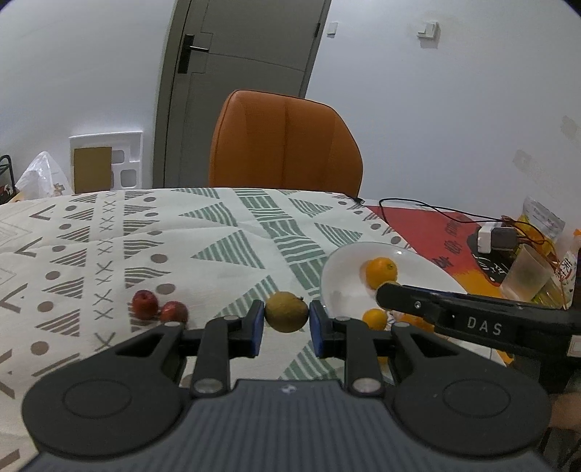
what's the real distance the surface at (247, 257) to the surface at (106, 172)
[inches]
about 57.1 in
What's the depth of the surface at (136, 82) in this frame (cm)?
about 111.2 cm
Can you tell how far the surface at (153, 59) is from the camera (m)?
about 1.077 m
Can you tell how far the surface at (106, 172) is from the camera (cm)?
about 126.3 cm
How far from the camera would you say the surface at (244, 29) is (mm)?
about 1168 mm
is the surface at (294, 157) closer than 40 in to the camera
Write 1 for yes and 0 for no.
1
